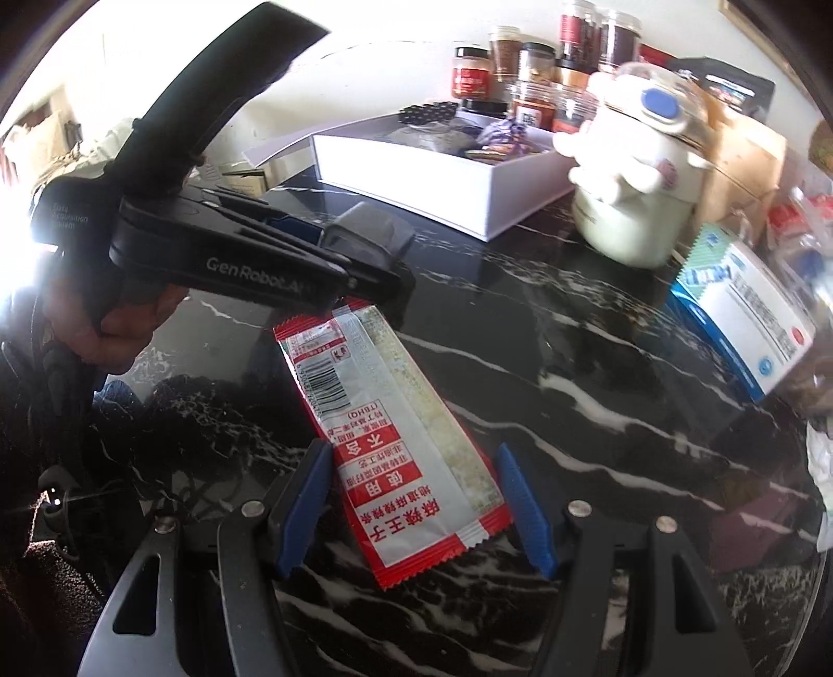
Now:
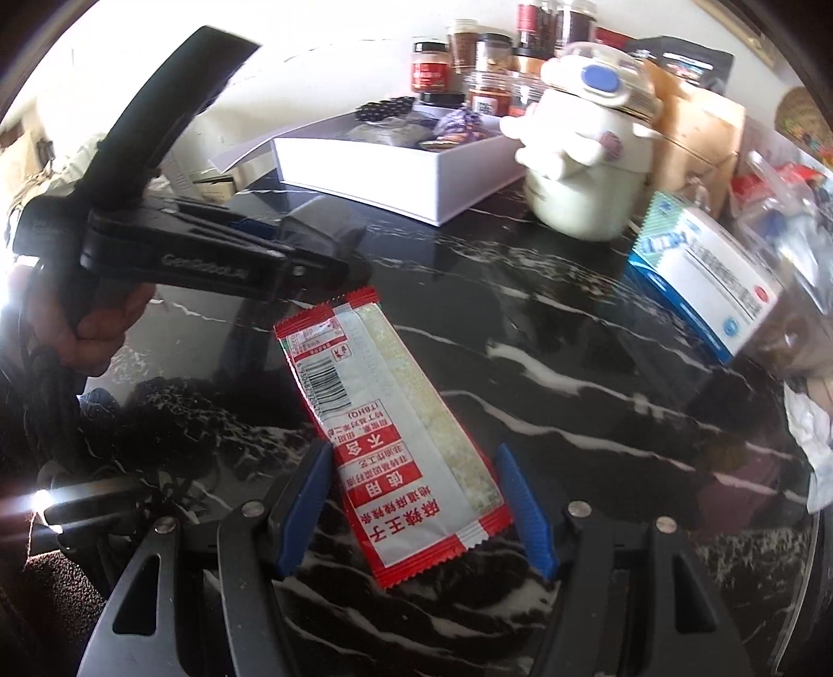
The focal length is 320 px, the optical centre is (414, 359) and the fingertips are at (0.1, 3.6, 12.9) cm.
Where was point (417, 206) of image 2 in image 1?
[464, 219]
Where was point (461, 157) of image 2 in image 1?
[513, 171]
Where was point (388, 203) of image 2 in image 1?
[434, 213]
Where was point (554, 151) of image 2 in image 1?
[610, 174]
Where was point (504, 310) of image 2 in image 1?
[541, 330]
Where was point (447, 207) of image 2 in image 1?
[496, 222]
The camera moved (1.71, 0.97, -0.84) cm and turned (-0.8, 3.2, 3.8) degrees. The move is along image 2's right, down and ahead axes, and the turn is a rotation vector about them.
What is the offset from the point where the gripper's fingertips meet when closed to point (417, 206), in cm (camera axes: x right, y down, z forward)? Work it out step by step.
Same point in image 1: (464, 219)
Lens distortion: too large to triangulate
Depth by eye ≈ 24.2 cm
Right of the camera ≈ 0.2 cm
Down from the camera ≈ -12.6 cm
From the fingertips = (right, down, depth) - fingertips = (0.2, -12.6, 24.2) - (0.1, 3.6, 12.9) = (0.1, -16.2, 11.3) cm
Between the fingers? no
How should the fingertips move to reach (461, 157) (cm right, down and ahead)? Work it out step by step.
Same point in image 1: (513, 171)
Lens distortion: too large to triangulate
Depth by eye ≈ 21.6 cm
Right of the camera ≈ 3.8 cm
Down from the camera ≈ -16.2 cm
From the fingertips = (right, down, depth) - fingertips = (3.8, -16.2, 21.6) - (0.1, 3.6, 12.9) = (3.7, -19.8, 8.7) cm
Between the fingers? no
